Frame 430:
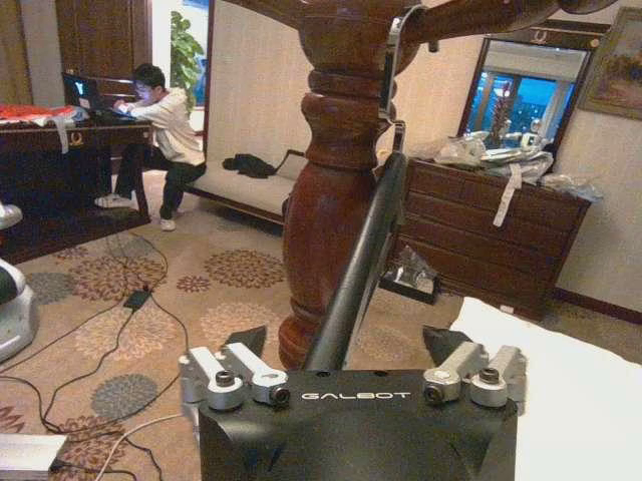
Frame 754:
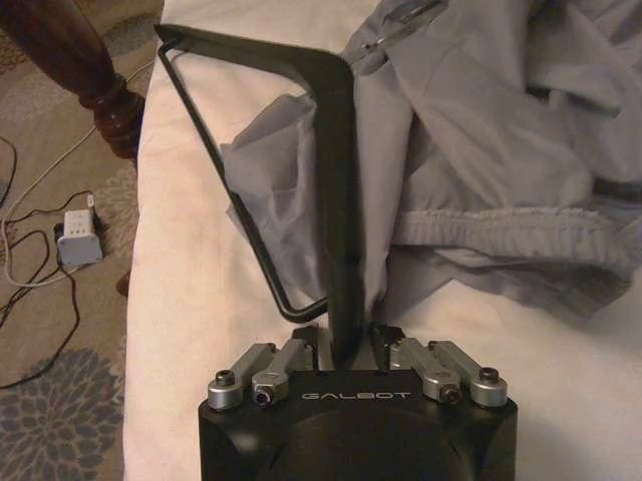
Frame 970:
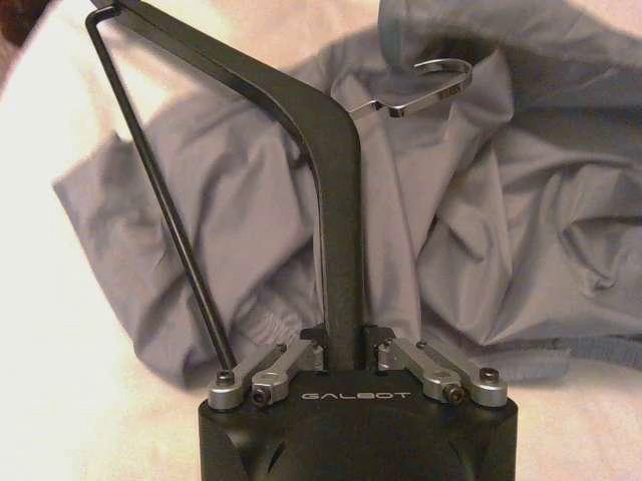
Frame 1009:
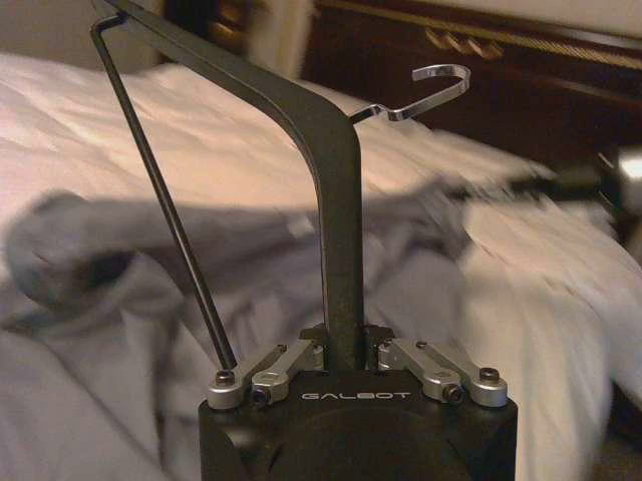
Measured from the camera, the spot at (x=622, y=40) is 143 cm away.
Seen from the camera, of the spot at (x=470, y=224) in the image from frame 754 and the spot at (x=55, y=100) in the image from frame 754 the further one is the spot at (x=55, y=100) in the image from frame 754.
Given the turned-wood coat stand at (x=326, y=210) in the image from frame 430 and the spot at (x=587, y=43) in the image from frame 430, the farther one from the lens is the spot at (x=587, y=43) in the image from frame 430.
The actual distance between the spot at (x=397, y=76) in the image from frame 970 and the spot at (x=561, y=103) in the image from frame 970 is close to 15 cm.
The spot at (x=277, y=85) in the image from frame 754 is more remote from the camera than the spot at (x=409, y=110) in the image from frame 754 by 11 cm.
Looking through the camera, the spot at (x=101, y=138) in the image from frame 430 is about 261 cm away.
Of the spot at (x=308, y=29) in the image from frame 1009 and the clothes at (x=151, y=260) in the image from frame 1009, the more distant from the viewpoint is the spot at (x=308, y=29) in the image from frame 1009.
